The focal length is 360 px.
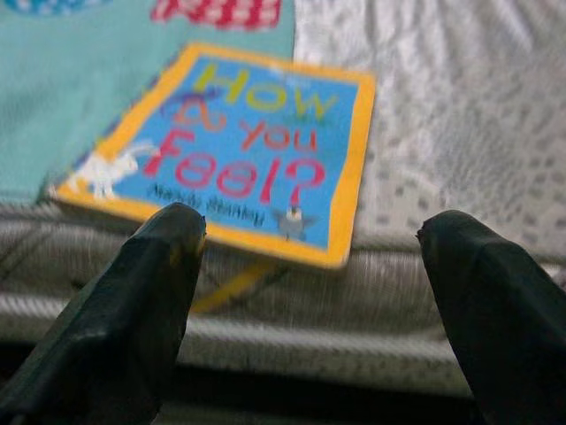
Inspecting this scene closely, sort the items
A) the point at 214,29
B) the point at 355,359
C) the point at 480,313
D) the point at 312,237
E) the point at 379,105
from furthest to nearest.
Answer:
the point at 214,29, the point at 379,105, the point at 355,359, the point at 312,237, the point at 480,313

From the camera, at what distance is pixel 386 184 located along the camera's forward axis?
0.239 metres

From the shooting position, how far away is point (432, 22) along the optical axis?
37.2 centimetres

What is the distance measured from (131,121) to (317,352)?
0.210 metres

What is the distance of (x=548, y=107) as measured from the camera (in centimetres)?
28.2

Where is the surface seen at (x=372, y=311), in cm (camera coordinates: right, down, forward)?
(5.6, 6.3, 22.0)

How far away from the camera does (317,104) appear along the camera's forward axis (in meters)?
0.284

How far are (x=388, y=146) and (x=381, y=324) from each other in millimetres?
125

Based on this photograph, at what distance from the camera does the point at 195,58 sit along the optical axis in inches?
12.44

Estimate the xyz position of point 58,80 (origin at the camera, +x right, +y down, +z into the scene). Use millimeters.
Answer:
(-186, -107, 297)

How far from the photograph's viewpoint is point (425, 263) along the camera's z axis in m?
0.100

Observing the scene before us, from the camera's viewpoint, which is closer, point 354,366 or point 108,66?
point 354,366

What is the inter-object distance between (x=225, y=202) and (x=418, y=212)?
12.0cm

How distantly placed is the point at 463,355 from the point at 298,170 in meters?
0.173

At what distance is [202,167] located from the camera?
0.776 ft

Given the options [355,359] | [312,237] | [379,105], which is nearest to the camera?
[312,237]

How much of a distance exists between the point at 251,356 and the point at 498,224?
0.626 ft

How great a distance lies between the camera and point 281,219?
0.699 feet

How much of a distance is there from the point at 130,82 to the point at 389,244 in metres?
0.243

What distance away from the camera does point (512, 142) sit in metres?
0.259

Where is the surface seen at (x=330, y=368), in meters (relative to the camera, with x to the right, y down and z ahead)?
(0.036, 0.120, 0.270)

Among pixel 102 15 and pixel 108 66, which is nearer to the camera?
pixel 108 66

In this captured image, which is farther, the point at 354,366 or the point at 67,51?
the point at 67,51
